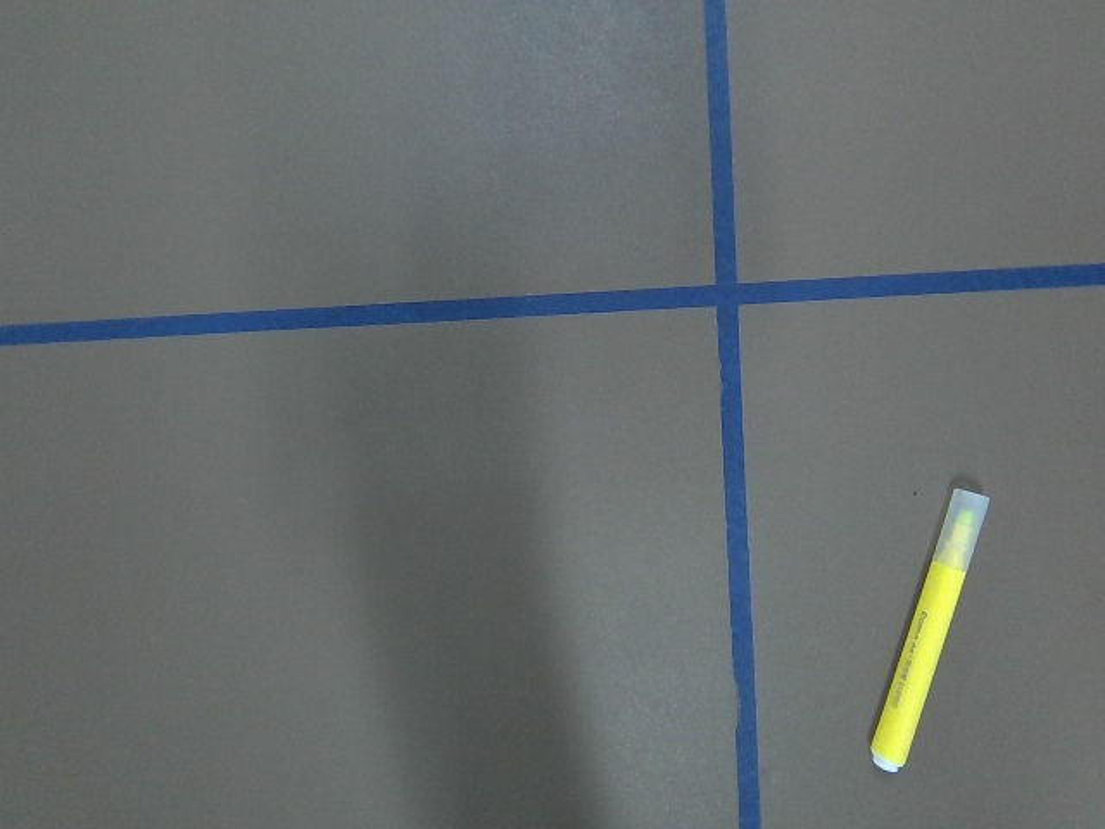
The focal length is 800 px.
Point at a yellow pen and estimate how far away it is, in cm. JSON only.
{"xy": [931, 632], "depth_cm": 36.3}
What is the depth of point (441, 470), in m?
0.387
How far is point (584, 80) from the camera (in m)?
0.379
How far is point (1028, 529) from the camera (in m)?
0.369
